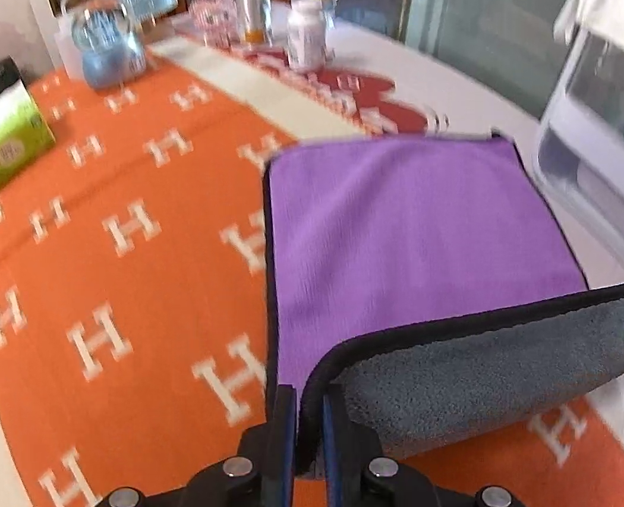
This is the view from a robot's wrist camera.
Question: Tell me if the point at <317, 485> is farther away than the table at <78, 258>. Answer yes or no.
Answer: No.

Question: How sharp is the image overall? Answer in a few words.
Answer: Slightly soft and grainy

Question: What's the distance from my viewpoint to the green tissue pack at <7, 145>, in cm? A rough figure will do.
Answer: 33 centimeters.

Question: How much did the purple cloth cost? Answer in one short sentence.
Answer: I can't tell its price from the photo.

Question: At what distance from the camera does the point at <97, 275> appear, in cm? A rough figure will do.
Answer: 27 centimeters.

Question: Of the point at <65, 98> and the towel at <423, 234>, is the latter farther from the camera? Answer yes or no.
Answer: No.

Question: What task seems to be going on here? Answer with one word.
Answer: Folding

